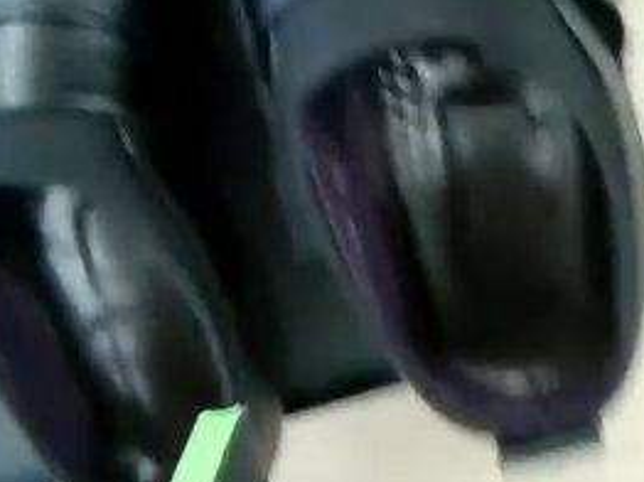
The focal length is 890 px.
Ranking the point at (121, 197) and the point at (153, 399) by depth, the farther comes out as the point at (153, 399).
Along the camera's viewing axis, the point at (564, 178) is 173 mm out.
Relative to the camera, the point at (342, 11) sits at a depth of 162 mm.
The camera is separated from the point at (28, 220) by 210 mm.
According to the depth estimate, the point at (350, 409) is 358 mm from the camera.
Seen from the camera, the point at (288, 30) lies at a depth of 170 mm.
